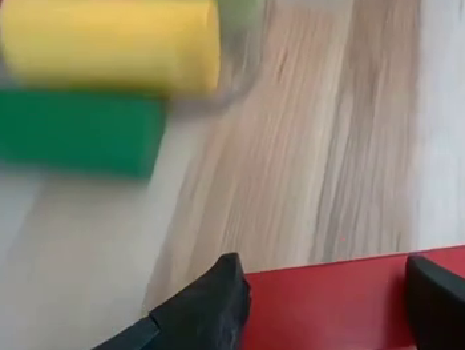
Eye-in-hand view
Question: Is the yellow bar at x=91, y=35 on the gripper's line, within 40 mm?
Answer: no

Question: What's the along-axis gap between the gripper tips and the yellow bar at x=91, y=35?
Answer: 34 mm

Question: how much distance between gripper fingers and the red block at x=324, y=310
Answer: 8 mm

